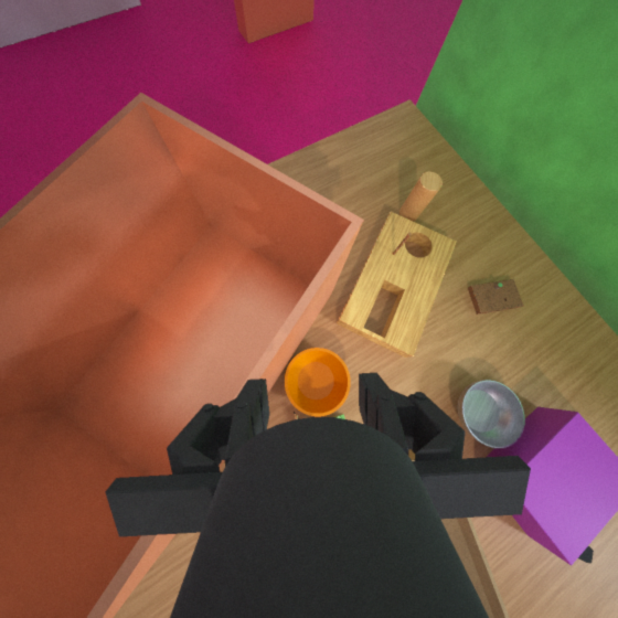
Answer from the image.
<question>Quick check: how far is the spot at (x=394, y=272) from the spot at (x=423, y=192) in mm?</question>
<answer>~126 mm.</answer>
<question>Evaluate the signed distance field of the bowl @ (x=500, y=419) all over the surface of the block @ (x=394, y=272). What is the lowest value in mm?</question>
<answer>~85 mm.</answer>
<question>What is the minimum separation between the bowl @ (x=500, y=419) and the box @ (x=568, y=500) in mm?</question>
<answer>~8 mm.</answer>
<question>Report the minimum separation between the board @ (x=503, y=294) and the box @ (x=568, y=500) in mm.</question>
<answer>~152 mm.</answer>
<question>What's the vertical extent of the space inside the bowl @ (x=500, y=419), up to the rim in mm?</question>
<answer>~27 mm.</answer>
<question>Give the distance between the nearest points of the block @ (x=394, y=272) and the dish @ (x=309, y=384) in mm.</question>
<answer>~47 mm.</answer>
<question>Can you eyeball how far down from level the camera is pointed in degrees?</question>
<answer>~75 degrees.</answer>
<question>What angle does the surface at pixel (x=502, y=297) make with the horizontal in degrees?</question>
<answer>~1 degree.</answer>
